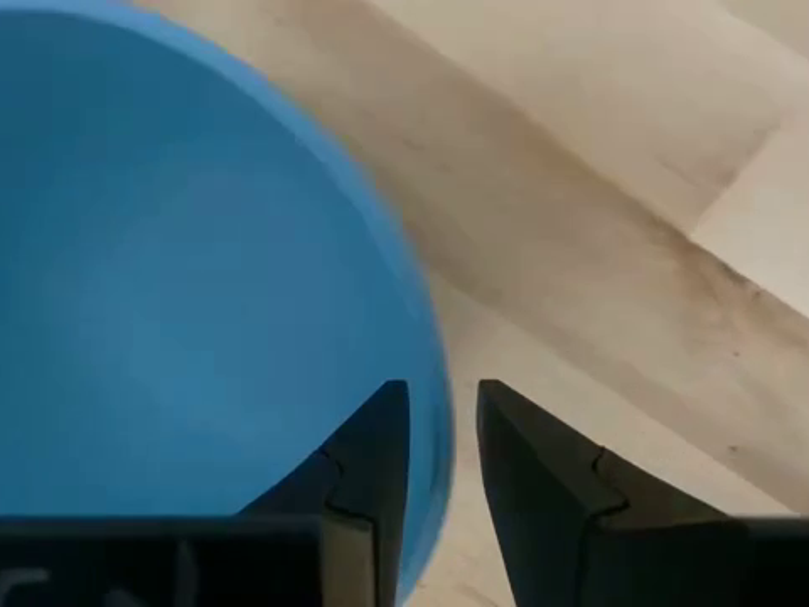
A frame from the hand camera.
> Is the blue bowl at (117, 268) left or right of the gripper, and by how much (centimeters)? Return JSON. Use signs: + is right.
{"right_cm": -9}
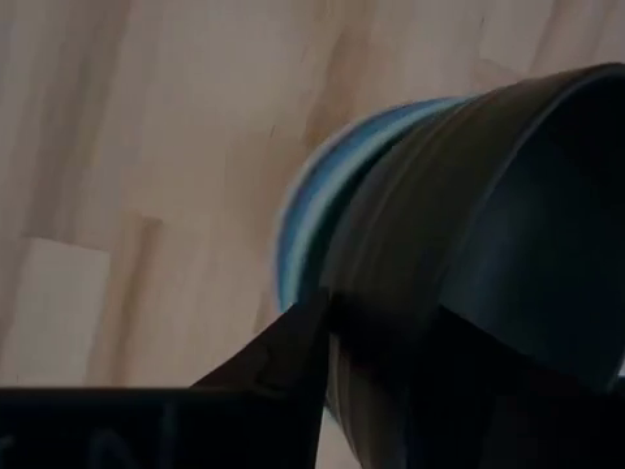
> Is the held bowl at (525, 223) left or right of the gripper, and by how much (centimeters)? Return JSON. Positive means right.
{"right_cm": 6}
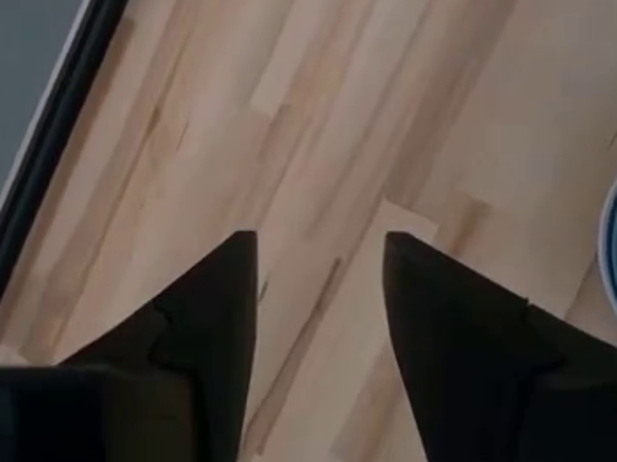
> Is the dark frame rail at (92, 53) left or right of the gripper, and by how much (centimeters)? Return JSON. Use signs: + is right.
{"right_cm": -16}
